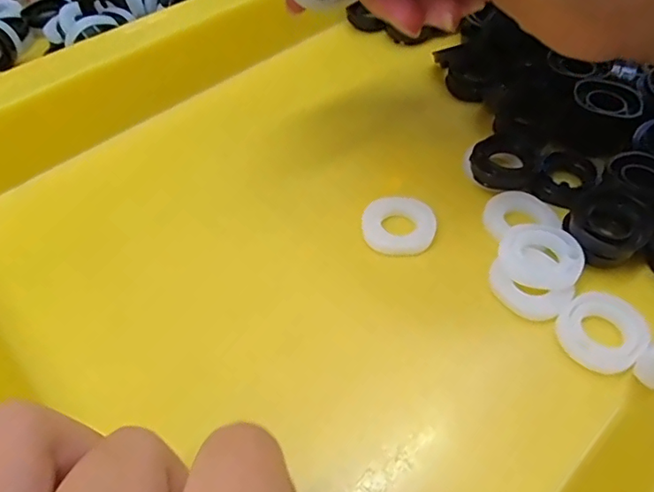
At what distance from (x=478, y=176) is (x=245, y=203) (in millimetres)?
98

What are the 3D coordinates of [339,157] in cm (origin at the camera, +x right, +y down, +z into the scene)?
(0.6, -3.9, 23.4)

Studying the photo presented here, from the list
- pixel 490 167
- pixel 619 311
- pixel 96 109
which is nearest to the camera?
pixel 619 311

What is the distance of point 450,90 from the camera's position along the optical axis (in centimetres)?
24.8

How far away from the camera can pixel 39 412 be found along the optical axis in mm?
105

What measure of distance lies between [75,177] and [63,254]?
0.032 meters

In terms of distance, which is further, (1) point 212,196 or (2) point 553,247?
(1) point 212,196

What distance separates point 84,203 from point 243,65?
92 mm

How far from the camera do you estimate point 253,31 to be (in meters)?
0.236

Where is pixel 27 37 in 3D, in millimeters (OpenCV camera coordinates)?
(-169, -117, 298)

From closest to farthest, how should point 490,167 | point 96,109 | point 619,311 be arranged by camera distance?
point 619,311
point 490,167
point 96,109

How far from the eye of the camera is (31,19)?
0.977 feet

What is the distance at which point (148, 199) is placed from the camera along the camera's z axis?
0.725 feet

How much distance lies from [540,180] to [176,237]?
0.480 feet

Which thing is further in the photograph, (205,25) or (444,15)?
(205,25)

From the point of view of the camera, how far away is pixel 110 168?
21.7cm

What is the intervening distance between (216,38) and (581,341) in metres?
0.189

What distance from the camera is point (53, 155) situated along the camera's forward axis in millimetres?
211

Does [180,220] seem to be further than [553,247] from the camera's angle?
Yes

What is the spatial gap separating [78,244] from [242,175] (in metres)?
0.071

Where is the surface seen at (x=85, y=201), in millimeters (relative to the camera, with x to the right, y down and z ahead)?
(-96, -18, 211)

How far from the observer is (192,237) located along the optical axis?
224 millimetres

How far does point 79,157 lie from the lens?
0.214 meters
